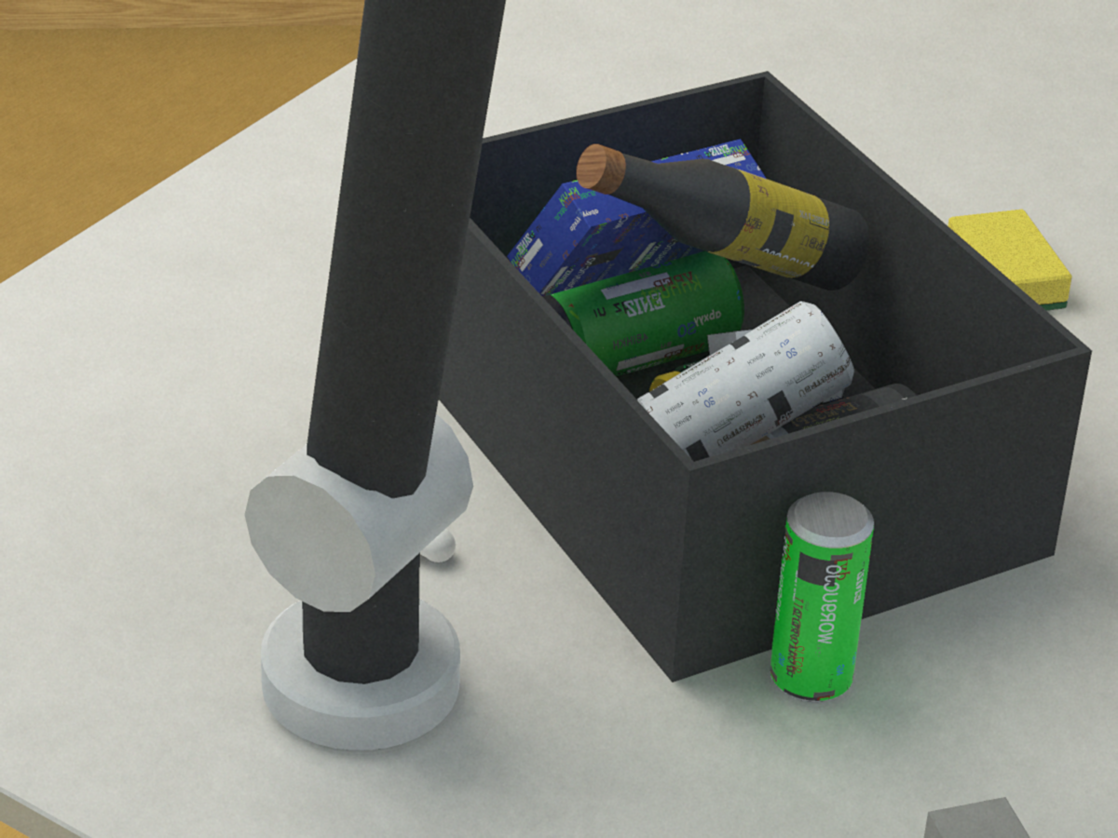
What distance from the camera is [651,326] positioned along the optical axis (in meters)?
2.00

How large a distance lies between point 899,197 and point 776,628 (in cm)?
35.8

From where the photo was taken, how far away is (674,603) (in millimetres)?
1745

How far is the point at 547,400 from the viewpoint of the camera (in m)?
1.84

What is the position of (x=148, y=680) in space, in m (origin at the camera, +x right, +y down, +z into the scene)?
(-0.259, 0.165, 1.761)

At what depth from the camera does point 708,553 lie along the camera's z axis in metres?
1.73

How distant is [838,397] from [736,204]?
0.570ft

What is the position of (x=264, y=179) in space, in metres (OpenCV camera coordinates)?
(-0.237, -0.193, 2.249)

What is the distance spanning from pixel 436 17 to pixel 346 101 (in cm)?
95.2

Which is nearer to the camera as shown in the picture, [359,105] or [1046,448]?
[359,105]

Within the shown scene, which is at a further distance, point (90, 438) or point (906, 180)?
point (906, 180)

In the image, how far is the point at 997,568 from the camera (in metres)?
1.88

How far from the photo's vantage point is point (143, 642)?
5.870ft

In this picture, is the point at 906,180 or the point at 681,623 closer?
the point at 681,623

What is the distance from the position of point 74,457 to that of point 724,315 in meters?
0.48

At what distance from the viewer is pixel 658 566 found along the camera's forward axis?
1.75 metres

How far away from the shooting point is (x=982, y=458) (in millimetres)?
1804
